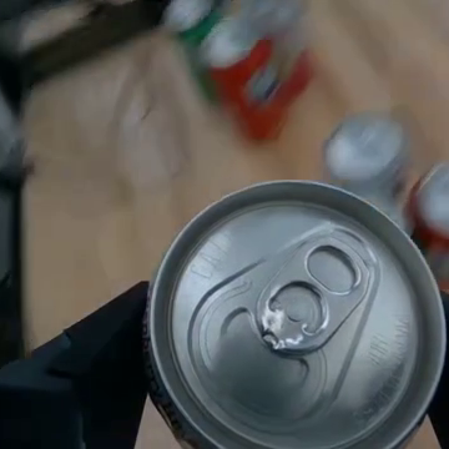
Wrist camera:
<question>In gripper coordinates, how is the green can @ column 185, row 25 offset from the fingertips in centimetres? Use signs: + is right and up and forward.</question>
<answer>-6.2, +10.5, +37.4</answer>
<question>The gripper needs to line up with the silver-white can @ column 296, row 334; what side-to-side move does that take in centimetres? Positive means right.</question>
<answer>+0.3</answer>
